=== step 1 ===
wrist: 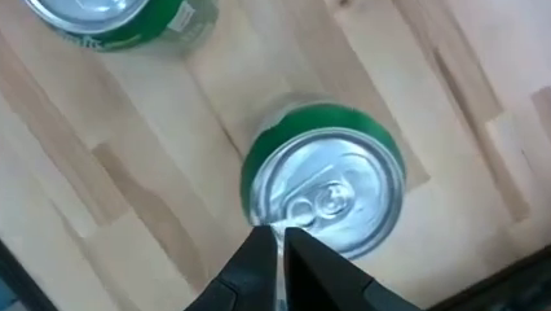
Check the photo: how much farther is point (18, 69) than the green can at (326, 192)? 113 mm.
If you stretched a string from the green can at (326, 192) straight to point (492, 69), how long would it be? 172 mm.
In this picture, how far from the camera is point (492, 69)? 264 mm.
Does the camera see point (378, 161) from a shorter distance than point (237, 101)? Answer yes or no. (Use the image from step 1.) Yes.
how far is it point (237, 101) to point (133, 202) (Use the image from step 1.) 101 mm.
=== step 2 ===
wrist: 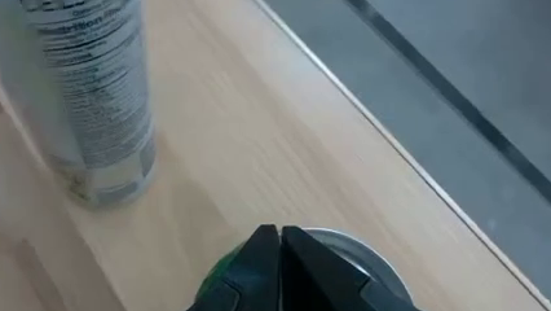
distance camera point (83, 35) 119 mm.
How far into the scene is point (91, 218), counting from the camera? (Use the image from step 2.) 220 mm.
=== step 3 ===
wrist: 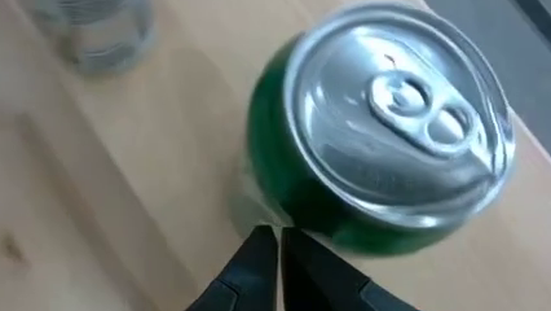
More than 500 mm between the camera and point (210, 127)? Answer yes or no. No.
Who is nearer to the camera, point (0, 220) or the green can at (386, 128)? The green can at (386, 128).
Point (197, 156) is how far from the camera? 211 mm.
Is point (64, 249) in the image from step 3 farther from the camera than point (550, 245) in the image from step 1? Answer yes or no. No.
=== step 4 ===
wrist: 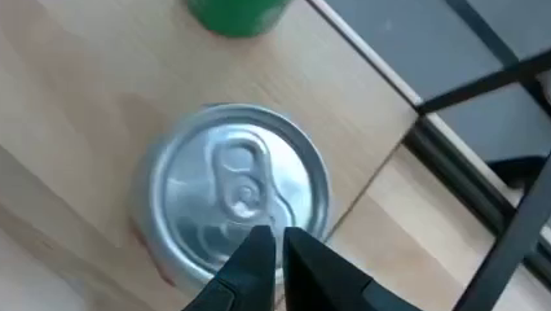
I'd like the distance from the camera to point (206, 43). 254 mm.
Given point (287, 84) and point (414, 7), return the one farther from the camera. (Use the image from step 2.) Point (414, 7).
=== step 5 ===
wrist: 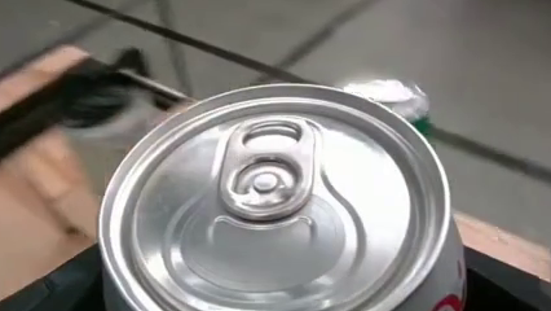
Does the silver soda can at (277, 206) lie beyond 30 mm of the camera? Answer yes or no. Yes.
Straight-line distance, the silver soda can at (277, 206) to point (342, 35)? 2276 mm.
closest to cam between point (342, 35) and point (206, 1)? Point (342, 35).
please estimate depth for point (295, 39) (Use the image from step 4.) 274 mm.
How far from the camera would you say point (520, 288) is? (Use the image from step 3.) 221 mm.
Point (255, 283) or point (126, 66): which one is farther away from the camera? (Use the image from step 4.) Point (126, 66).
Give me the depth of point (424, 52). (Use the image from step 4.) 1415 mm.
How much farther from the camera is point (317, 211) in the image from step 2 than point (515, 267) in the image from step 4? 112 mm.
